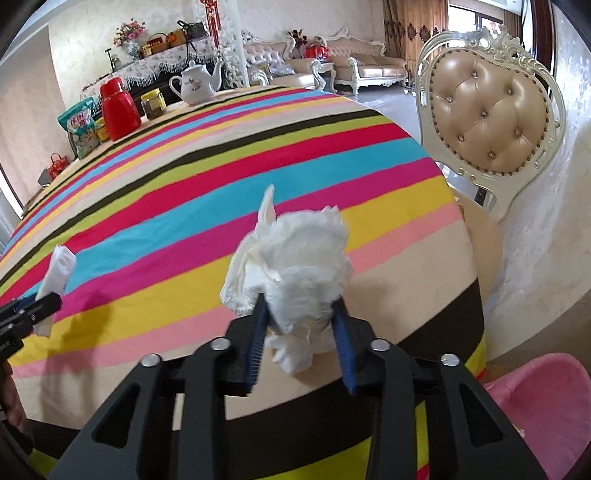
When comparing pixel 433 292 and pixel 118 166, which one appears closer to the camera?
pixel 433 292

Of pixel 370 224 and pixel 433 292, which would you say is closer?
pixel 433 292

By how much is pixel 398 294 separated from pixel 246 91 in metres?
0.81

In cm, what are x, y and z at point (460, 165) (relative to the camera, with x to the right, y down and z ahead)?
(57.3, -26.3, 63.6)

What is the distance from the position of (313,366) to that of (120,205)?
35.6 centimetres

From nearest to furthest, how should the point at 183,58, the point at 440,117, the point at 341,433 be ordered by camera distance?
the point at 341,433 < the point at 440,117 < the point at 183,58

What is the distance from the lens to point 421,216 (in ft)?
0.69

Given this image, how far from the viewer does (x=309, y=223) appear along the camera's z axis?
124mm

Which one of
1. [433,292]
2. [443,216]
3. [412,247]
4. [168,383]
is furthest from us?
[443,216]

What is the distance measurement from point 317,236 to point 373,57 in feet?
16.86

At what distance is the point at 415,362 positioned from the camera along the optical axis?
70mm

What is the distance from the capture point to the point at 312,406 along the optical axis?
11.3cm

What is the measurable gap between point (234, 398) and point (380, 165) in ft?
0.95

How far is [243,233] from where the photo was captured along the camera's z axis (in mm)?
216

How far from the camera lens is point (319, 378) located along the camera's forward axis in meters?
0.13

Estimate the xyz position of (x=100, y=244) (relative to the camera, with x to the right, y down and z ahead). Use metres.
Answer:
(-0.263, 0.004, 0.234)

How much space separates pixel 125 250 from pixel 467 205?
0.78 m

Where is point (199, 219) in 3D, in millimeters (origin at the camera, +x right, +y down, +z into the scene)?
(-103, -22, 238)

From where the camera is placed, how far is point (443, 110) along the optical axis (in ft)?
1.88

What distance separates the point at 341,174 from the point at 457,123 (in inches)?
24.67

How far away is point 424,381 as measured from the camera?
0.06 metres

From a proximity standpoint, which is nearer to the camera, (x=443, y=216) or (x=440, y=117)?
(x=443, y=216)

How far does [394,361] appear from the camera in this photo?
0.07 metres
